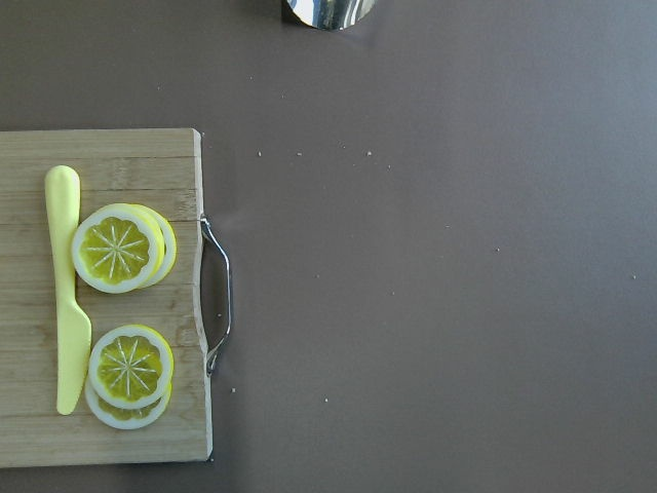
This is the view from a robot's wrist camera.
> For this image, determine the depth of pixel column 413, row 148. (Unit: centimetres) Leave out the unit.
35.6
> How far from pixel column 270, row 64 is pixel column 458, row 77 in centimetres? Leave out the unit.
14.0
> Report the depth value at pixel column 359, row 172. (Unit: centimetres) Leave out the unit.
35.5
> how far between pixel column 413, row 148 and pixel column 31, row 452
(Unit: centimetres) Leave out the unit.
35.4
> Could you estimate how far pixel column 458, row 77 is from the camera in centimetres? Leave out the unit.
35.6
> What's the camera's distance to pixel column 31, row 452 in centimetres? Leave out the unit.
33.8
